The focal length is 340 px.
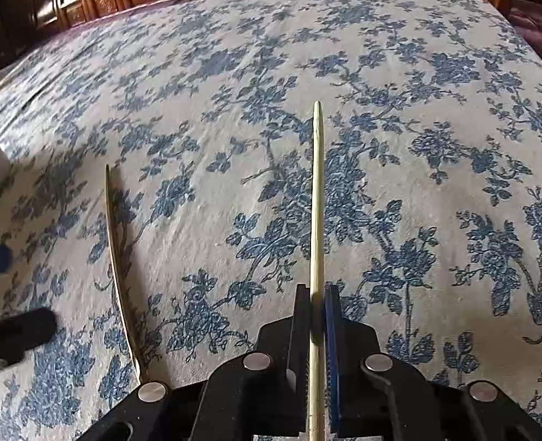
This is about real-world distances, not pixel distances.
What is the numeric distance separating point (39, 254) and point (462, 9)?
56.2 centimetres

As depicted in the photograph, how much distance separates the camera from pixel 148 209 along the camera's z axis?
0.204 meters

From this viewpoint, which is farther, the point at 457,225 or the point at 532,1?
the point at 532,1

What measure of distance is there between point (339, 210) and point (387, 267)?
42 mm

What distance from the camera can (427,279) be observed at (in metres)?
0.144

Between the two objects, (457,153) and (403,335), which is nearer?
(403,335)

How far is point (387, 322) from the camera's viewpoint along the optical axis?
13.6 centimetres

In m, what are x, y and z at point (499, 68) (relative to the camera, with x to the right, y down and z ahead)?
(0.216, -0.149, 0.244)

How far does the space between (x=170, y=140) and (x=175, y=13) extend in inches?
15.35

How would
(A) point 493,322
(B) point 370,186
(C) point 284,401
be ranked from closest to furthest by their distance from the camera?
(C) point 284,401 < (A) point 493,322 < (B) point 370,186

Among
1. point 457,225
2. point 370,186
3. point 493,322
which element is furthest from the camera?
point 370,186

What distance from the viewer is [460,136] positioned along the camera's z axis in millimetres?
195

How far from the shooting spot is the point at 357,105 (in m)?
0.230

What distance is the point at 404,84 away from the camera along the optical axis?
0.241m

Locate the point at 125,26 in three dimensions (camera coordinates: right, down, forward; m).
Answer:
(-0.284, -0.352, 0.508)

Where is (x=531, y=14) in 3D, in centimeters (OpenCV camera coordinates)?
(63.1, -52.4, 52.7)

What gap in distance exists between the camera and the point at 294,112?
0.237 metres

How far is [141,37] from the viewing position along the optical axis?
43.6cm

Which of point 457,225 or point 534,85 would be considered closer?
point 457,225

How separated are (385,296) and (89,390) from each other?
0.156 metres

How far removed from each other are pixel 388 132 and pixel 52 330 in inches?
8.82

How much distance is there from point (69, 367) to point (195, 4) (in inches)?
22.71

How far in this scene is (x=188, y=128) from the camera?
24.9 cm
